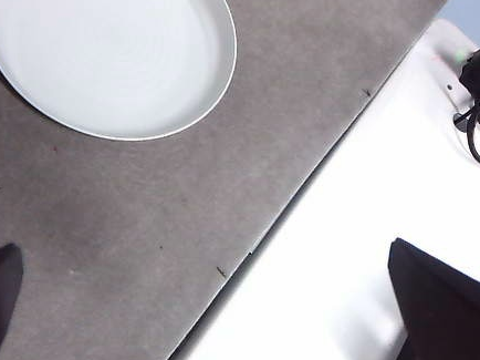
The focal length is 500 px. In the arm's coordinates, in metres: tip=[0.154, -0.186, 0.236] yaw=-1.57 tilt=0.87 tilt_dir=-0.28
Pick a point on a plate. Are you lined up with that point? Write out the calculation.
Plate: at (108, 28)
Spot straight below the gripper: (99, 333)
Error right in the image ≈ -0.016 m
Error up in the image ≈ 0.213 m
Image right, in the arm's axes = (cos(yaw), sin(yaw)) = (cos(-1.57), sin(-1.57)) = (0.001, -1.000)
Image up, in the arm's axes = (-sin(yaw), cos(yaw)) = (1.000, 0.001)
Move = error right * image right + error up * image up = -0.016 * (0.001, -1.000) + 0.213 * (1.000, 0.001) = (0.213, 0.016) m
Goal = tip + move = (0.154, -0.186) + (0.213, 0.016) = (0.367, -0.170) m
Distance to move = sqrt(0.213^2 + 0.016^2) = 0.214 m
Lined up (within 0.02 m)? 0.214 >= 0.02, so no
